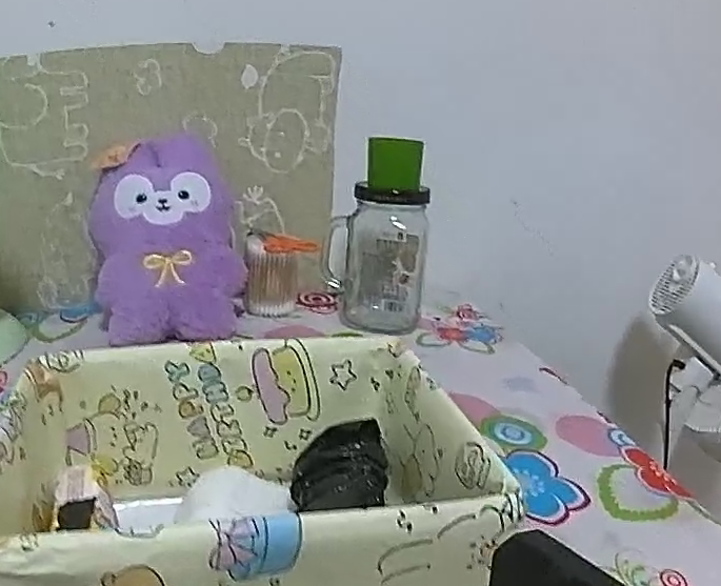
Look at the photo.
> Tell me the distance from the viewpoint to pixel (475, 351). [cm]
61.5 centimeters.
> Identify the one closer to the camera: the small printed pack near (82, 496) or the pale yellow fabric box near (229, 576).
The pale yellow fabric box.
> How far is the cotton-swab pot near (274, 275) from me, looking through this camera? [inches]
25.7 inches.
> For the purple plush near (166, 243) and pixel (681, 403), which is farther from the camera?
Pixel (681, 403).
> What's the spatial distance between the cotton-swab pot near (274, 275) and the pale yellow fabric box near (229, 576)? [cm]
48.2 centimeters.
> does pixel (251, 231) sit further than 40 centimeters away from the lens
Yes.
